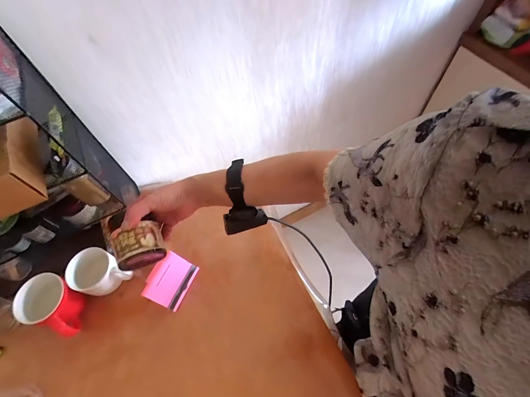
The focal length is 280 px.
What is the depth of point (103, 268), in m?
0.546
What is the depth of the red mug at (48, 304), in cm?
55.2
